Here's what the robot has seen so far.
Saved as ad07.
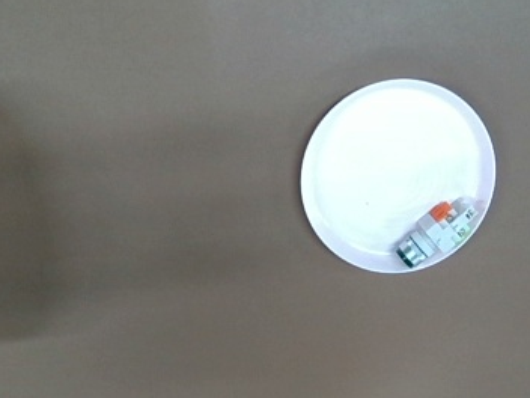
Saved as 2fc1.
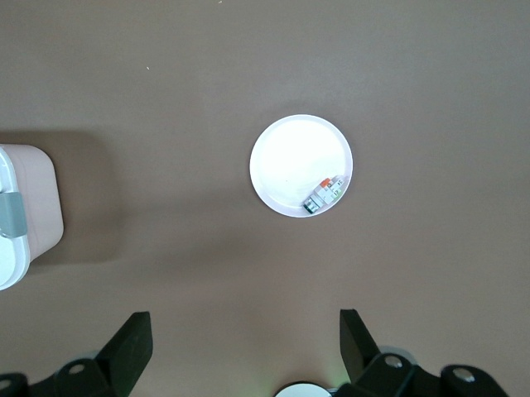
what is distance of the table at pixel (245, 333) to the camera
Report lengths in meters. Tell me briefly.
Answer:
It's roughly 0.657 m from the lens.
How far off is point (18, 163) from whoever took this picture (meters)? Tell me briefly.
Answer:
About 0.485 m.
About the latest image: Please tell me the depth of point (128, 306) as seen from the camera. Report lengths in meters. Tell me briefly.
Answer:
Roughly 0.646 m.
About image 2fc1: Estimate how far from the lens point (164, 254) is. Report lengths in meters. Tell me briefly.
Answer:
Estimated at 0.625 m.
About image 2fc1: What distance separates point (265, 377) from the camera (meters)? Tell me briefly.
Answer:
I'd estimate 0.677 m.
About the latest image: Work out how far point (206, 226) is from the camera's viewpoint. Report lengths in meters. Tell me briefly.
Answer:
I'd say 0.614 m.
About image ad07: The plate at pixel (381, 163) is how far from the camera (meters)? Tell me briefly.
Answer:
Roughly 0.559 m.
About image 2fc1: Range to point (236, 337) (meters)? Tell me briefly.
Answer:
That's 0.659 m.
